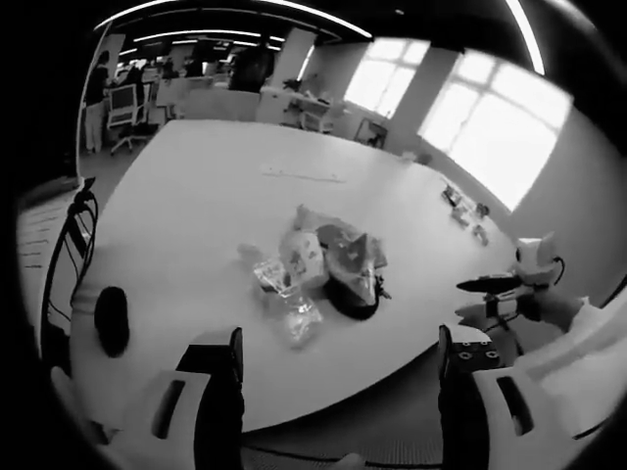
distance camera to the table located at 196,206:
37.5 cm
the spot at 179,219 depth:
33.2 cm
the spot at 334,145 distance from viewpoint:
103.5 cm
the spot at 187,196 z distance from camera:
38.4 cm
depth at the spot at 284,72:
390.0 cm
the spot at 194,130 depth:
64.9 cm
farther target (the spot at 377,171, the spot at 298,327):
The spot at 377,171
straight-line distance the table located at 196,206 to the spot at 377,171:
82.0 cm
